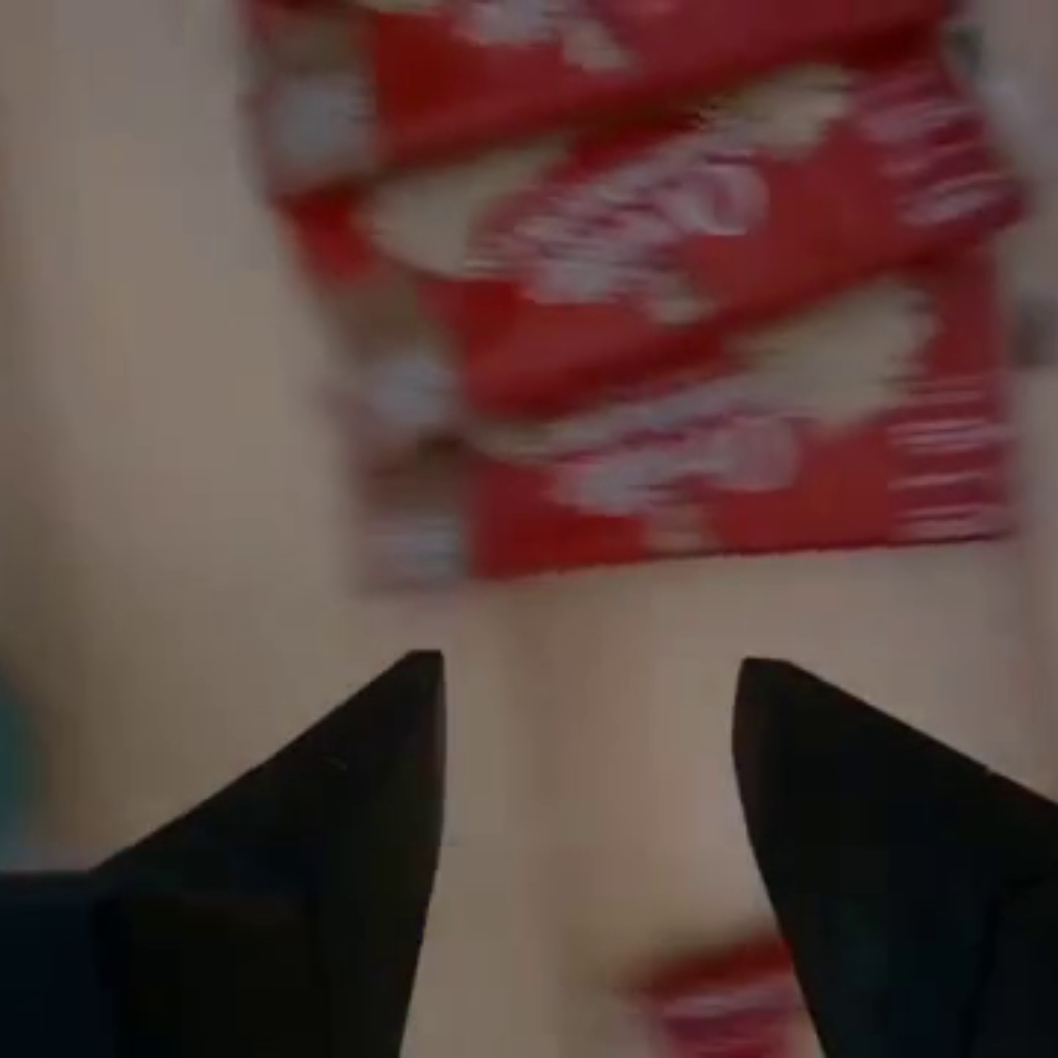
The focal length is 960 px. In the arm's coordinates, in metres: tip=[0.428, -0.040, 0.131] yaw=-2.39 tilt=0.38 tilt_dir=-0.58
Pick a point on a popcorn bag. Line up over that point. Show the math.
Popcorn bag: pixel (827, 442)
Going straight down, the gripper lands at: (612, 624)
Error right in the image ≈ 0.049 m
Error up in the image ≈ 0.043 m
Image right, in the arm's axes = (cos(yaw), sin(yaw)) = (cos(-2.39), sin(-2.39)) = (-0.731, -0.683)
Image up, in the arm's axes = (-sin(yaw), cos(yaw)) = (0.683, -0.731)
Move = error right · image right + error up · image up = 0.049 · (-0.731, -0.683) + 0.043 · (0.683, -0.731) = (-0.006, -0.065) m
Target = tip + move = (0.428, -0.040) + (-0.006, -0.065) = (0.422, -0.105) m
Distance to move = √((-0.006)² + (-0.065)²) = 0.065 m
Lined up already (within 0.02 m)? 0.065 ≥ 0.02, so no
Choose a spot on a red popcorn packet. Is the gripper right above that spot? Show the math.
Red popcorn packet: pixel (533, 277)
Going straight down, the gripper lands at: (612, 624)
Error right in the image ≈ -0.016 m
Error up in the image ≈ 0.078 m
Image right, in the arm's axes = (cos(yaw), sin(yaw)) = (cos(-2.39), sin(-2.39)) = (-0.731, -0.683)
Image up, in the arm's axes = (-sin(yaw), cos(yaw)) = (0.683, -0.731)
Move = error right · image right + error up · image up = -0.016 · (-0.731, -0.683) + 0.078 · (0.683, -0.731) = (0.065, -0.046) m
Target = tip + move = (0.428, -0.040) + (0.065, -0.046) = (0.493, -0.086) m
Distance to move = √(0.065² + (-0.046)²) = 0.080 m
Lined up (within 0.02 m)? 0.080 ≥ 0.02, so no
